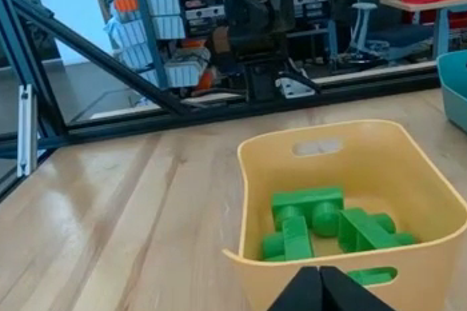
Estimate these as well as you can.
I need to center on the bin located at [375, 164]. Shift left or right? -> right
Please estimate the fingertips' distance from the green block located at [316, 204]. Report lengths in centimeters. -> 25.3
Along the tool's pointing axis, how far past the tip is the bin located at [375, 164], in centimeters? -> 27.6
